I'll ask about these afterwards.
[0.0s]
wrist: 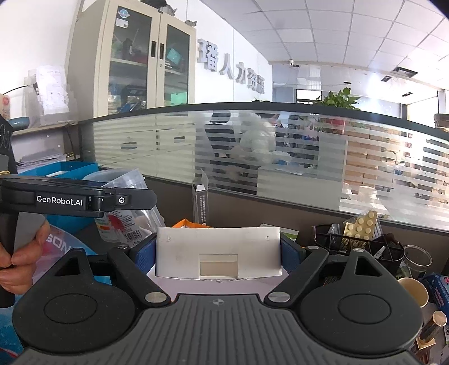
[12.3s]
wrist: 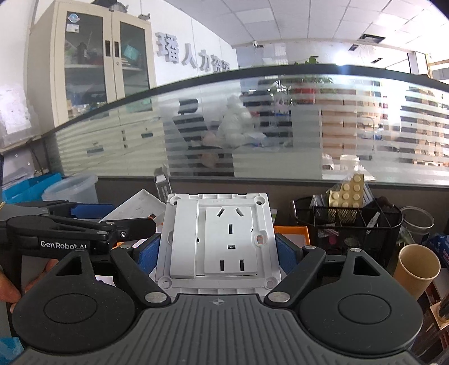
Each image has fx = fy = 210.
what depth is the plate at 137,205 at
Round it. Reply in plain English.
The plate at 137,205 sits 9 inches from the camera.
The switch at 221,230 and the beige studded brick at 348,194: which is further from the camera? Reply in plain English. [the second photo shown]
Of the switch at 221,230 and the beige studded brick at 348,194, the more distant from the viewpoint is the beige studded brick.
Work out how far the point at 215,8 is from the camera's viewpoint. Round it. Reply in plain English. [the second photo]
Judging by eye, the point at 215,8 is 87 inches from the camera.
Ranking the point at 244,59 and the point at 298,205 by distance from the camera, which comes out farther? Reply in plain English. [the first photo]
Seen from the camera, of the point at 244,59 and the point at 298,205 the further one is the point at 244,59.
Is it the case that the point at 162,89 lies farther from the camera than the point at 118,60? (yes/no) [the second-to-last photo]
yes
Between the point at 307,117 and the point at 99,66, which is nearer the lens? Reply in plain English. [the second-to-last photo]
For the point at 99,66 versus the point at 307,117, closer to the camera is the point at 307,117.
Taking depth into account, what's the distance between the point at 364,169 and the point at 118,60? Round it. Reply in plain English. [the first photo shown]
The point at 364,169 and the point at 118,60 are 44 inches apart.
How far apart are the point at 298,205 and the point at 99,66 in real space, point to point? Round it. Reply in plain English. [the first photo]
The straight-line distance between the point at 298,205 and the point at 99,66 is 39 inches.
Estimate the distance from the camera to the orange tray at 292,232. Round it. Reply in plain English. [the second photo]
From where the picture was taken, the orange tray at 292,232 is about 11 inches away.
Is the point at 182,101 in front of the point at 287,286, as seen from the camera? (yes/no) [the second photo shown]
no
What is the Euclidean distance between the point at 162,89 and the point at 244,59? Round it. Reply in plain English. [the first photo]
Going straight from the point at 162,89 to the point at 244,59 covers 100 inches.
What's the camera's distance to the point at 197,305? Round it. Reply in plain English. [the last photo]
The range from the camera to the point at 197,305 is 2 inches.
